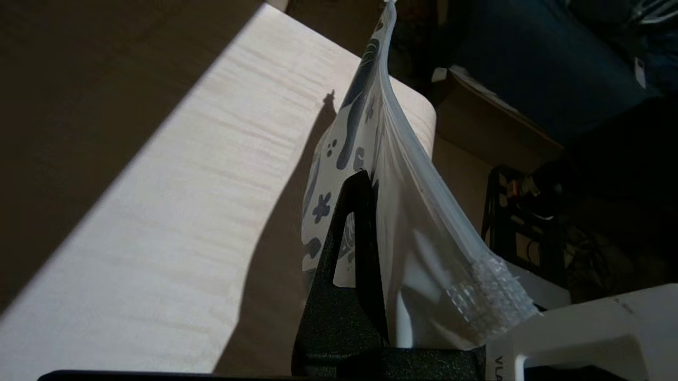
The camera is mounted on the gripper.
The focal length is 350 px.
Prompt: what depth is the spot at pixel (149, 347) at
(Unit: inches) Just the number.
Response: 6.3

Prompt: How far is the spot at pixel (47, 289) from the spot at pixel (244, 282)? (Unit: inches) Just the number.
Response: 3.5

Prompt: Compared with the spot at pixel (512, 84), is the spot at pixel (559, 346) farther from the camera? Answer yes or no.
Response: no

Prompt: What is the depth value of the spot at pixel (309, 128)? (Unit: inches) Just the number.
Response: 10.6

Prompt: Is the camera more than 20 inches away from the spot at pixel (244, 282)? Answer yes or no.
Response: no

Prompt: Guess how far the spot at pixel (47, 289) is from the lens. (Unit: inches) Just the number.
Response: 6.1

Prompt: i need the depth for the spot at pixel (644, 345)
(Unit: inches) Just the number.
Response: 11.9

Prompt: Checking: how far is the spot at pixel (512, 84) from the spot at pixel (644, 345)? (Unit: inches) Just the number.
Response: 44.8

